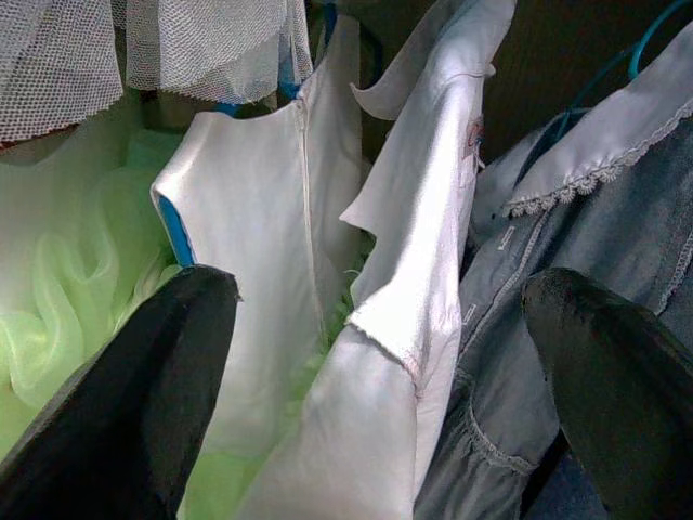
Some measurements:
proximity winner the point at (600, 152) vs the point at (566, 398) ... the point at (566, 398)
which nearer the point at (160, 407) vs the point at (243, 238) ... the point at (160, 407)
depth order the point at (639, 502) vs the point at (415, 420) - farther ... the point at (415, 420)
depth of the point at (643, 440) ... 6 cm
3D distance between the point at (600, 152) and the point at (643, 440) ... 22 cm
